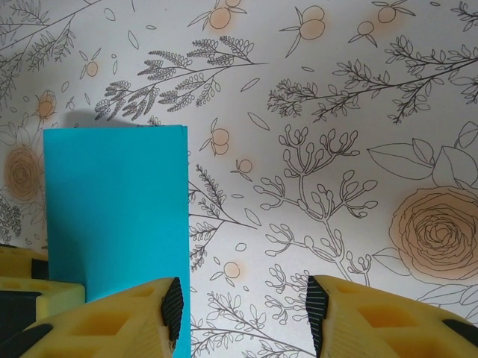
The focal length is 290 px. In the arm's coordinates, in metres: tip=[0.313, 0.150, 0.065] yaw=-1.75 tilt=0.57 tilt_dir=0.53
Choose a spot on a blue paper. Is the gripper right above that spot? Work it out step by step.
Blue paper: pixel (116, 180)
Going straight down, the gripper lands at: (285, 250)
Offset right in the picture ≈ -0.095 m
Offset up in the picture ≈ 0.035 m
Picture right, in the arm's axes = (cos(yaw), sin(yaw)) = (cos(-1.75), sin(-1.75)) = (-0.178, -0.984)
Picture up, in the arm's axes = (-sin(yaw), cos(yaw)) = (0.984, -0.178)
Move = offset right × picture right + offset up × picture up = -0.095 × (-0.178, -0.984) + 0.035 × (0.984, -0.178) = (0.051, 0.087) m
Target = tip + move = (0.313, 0.150) + (0.051, 0.087) = (0.364, 0.237) m
Distance to move = √(0.051² + 0.087²) = 0.101 m
Lined up (within 0.02 m)? 0.101 ≥ 0.02, so no
